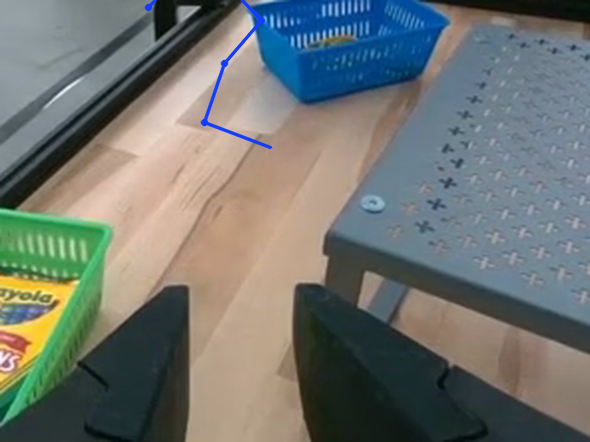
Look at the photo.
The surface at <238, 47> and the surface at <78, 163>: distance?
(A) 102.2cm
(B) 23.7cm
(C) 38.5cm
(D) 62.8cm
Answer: (B) 23.7cm
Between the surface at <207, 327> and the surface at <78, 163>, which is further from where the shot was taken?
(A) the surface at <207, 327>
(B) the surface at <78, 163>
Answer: (B) the surface at <78, 163>
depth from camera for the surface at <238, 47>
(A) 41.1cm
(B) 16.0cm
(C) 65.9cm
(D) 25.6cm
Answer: (C) 65.9cm
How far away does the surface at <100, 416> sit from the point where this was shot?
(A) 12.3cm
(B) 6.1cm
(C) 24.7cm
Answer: (B) 6.1cm
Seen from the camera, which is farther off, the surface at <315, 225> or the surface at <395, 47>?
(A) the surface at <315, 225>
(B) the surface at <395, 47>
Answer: (B) the surface at <395, 47>
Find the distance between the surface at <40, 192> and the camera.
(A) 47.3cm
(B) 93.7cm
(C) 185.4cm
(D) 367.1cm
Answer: (A) 47.3cm
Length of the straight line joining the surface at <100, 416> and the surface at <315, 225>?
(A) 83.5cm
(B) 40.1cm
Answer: (B) 40.1cm
